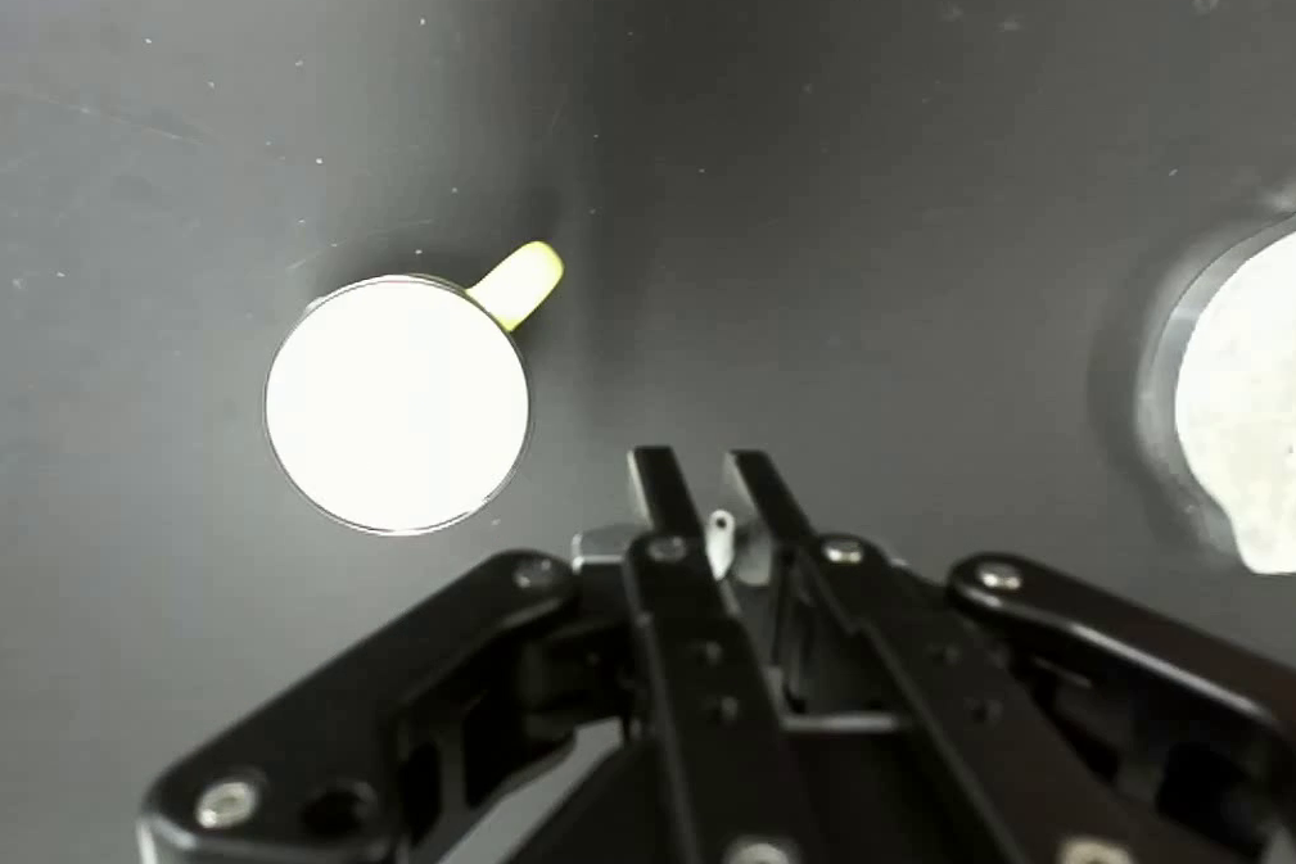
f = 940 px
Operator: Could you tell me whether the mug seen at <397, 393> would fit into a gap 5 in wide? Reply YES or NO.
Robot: YES
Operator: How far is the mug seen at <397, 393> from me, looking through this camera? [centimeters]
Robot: Looks like 33.7 cm.
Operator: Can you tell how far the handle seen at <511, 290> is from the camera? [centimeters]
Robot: About 34.4 cm.
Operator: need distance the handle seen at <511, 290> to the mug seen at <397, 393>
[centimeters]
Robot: Approximately 5.6 cm.
